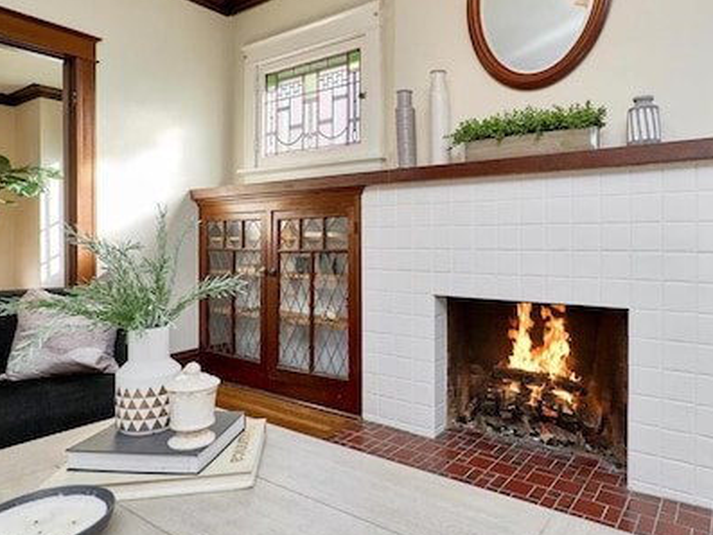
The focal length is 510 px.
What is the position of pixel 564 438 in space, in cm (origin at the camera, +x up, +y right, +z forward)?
(-79, 97, 230)

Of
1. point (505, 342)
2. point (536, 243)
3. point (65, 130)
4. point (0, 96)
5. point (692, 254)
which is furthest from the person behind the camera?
point (0, 96)

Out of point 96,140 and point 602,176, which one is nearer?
point 602,176

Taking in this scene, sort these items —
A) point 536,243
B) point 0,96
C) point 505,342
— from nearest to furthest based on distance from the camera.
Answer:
1. point 536,243
2. point 505,342
3. point 0,96

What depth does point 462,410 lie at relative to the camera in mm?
2633

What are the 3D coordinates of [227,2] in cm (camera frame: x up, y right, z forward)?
(201, -96, 386)

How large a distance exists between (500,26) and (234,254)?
223 cm

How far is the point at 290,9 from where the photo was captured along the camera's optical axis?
139 inches

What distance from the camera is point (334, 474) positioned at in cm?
116

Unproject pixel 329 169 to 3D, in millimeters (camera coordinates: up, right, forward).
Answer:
(653, -163, 3360)

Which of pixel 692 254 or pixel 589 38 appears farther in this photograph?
pixel 589 38

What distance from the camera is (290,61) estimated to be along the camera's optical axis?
354 centimetres

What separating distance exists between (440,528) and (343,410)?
6.57 ft

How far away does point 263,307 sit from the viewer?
3.33m

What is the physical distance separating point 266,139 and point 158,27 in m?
1.00

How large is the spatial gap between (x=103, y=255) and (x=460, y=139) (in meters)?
1.67

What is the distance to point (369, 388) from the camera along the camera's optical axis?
276 cm

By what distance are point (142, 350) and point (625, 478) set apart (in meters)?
1.89

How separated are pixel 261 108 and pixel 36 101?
12.0ft

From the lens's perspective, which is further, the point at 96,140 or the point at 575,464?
the point at 96,140

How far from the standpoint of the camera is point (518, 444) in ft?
7.79

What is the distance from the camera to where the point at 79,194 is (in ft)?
10.6

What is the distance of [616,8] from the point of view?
2.06 meters
